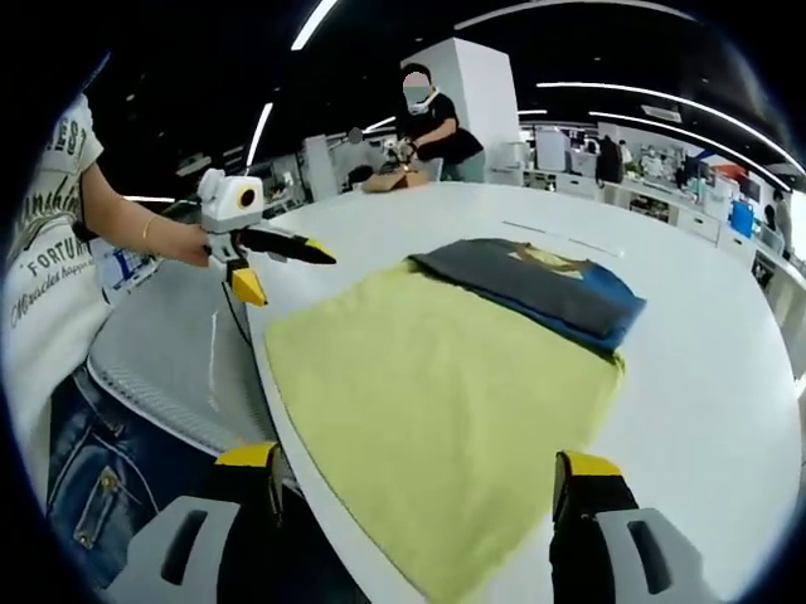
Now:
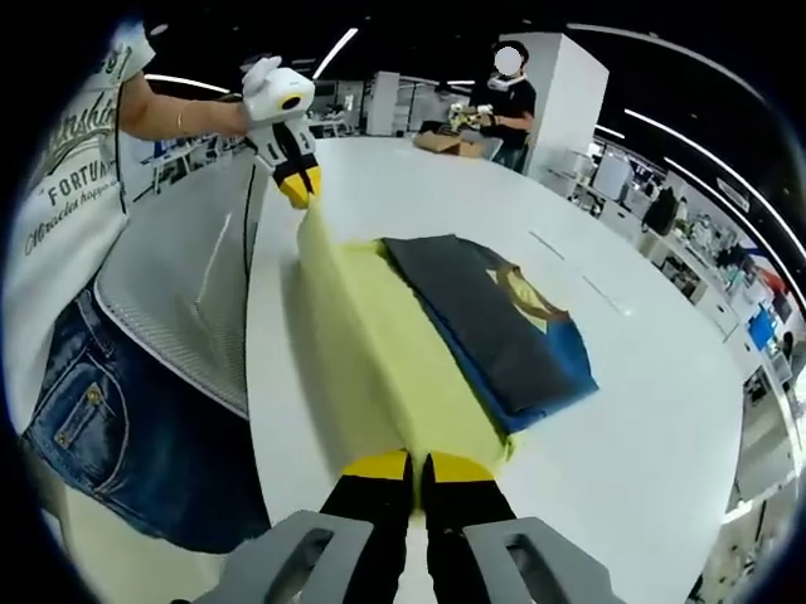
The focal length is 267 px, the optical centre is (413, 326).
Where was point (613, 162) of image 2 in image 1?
[547, 137]
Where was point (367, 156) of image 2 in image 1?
[326, 216]
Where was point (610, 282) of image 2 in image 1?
[594, 235]
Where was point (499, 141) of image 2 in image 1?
[439, 160]
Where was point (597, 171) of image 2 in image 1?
[537, 153]
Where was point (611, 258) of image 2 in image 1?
[585, 217]
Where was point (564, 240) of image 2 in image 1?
[538, 218]
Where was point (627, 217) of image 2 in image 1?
[581, 181]
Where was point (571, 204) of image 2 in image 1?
[528, 189]
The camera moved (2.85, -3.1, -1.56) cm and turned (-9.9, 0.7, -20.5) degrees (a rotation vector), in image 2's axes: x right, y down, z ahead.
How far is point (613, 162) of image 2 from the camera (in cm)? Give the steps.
Same point in image 1: (547, 137)
Lens distortion: too large to triangulate
Depth by eye ≈ 146.0 cm
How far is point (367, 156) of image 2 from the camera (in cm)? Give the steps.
Same point in image 1: (326, 216)
Lens distortion: too large to triangulate
Depth by eye ≈ 90.4 cm
